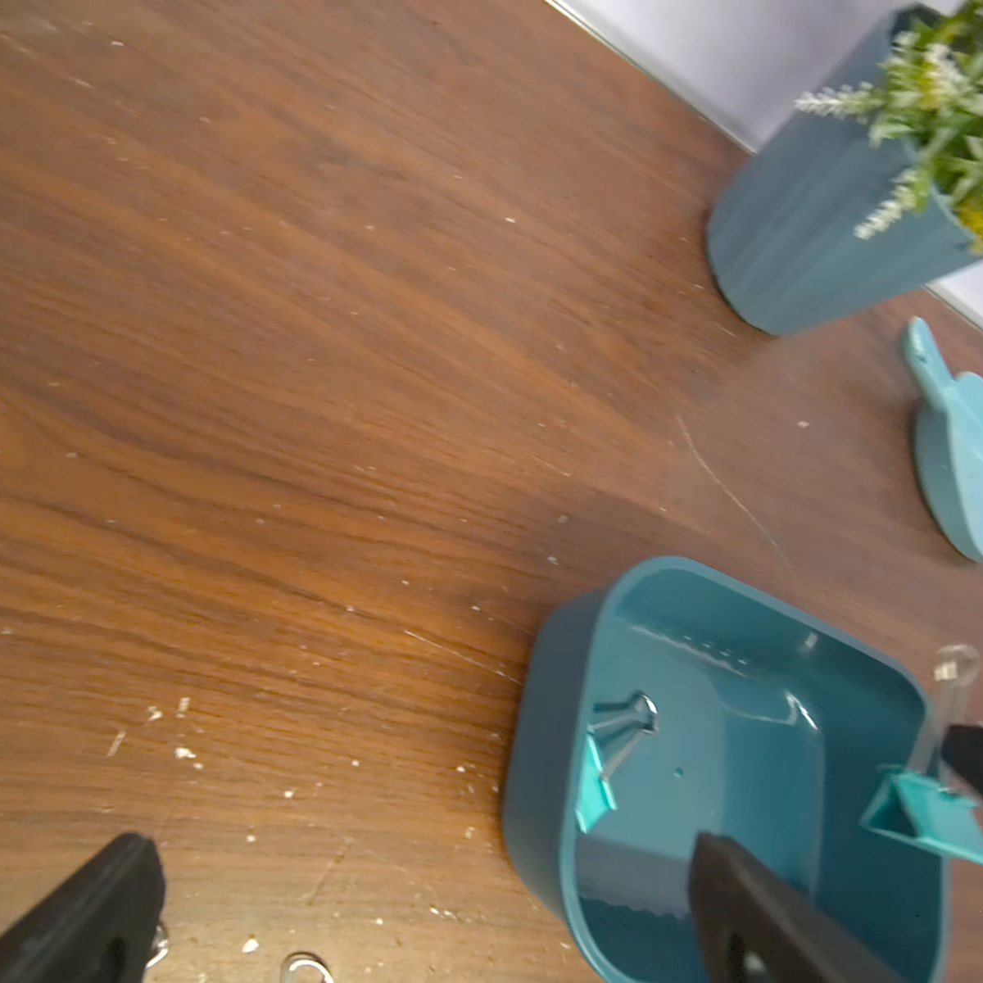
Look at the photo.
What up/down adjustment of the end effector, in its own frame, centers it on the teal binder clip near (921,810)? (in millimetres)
It's 110 mm down.
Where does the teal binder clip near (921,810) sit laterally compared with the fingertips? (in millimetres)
About 206 mm to the right.
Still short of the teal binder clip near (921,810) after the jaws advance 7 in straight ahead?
Nope
